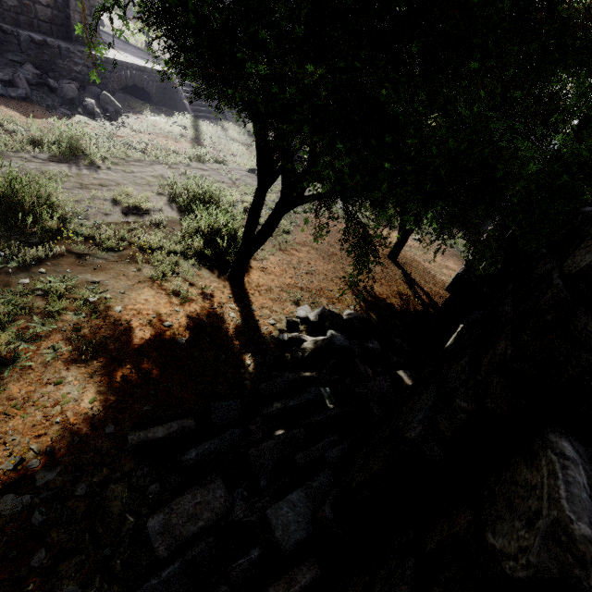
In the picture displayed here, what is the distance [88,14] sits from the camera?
40.4 feet

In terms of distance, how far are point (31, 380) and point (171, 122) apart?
13.1 meters

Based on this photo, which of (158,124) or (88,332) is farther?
(158,124)

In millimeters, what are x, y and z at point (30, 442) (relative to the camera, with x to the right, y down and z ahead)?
(-2628, 1454, 2936)

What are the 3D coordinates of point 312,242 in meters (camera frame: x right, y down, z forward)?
(0.52, -1.72, 9.57)

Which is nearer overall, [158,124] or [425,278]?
[425,278]

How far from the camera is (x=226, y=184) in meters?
10.7

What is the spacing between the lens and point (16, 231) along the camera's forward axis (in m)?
4.95

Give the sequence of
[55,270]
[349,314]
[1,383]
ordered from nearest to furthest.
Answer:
[1,383] < [55,270] < [349,314]

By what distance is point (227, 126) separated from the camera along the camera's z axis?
1706 cm

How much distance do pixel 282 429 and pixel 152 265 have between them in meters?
4.04

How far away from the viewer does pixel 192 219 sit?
7.34 metres

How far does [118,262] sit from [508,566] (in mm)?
6180

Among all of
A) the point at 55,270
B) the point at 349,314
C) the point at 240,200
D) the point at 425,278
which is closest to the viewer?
the point at 55,270

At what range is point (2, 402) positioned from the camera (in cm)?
309

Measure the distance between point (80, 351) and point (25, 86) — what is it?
38.3 feet

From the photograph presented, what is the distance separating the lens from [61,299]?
4.28 metres

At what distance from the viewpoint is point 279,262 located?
25.2 ft

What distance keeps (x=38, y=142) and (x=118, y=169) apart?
1867 mm

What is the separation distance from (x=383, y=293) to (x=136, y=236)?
6457 mm

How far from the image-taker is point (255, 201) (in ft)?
18.0

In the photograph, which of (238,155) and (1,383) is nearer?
(1,383)

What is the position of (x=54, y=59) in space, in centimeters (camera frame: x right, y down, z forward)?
(-907, -886, 1109)
